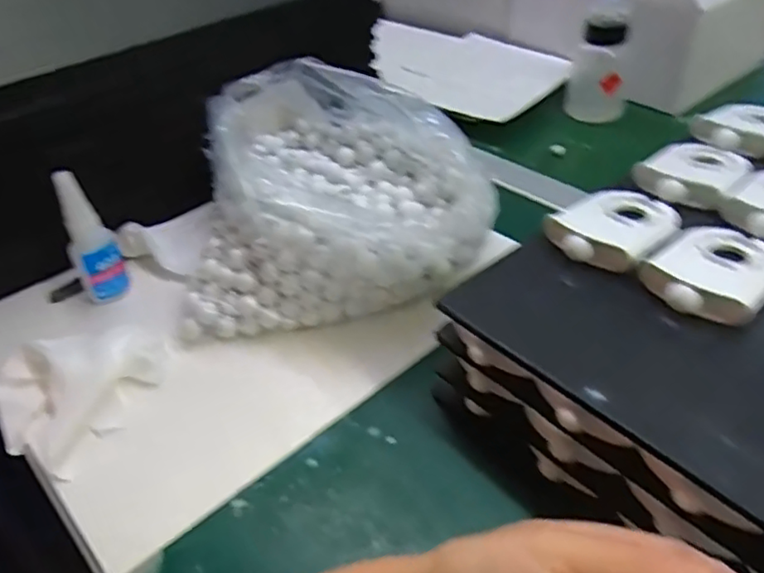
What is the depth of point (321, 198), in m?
0.452
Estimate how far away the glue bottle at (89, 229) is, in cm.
48.0
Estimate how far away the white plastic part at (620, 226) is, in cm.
39.4
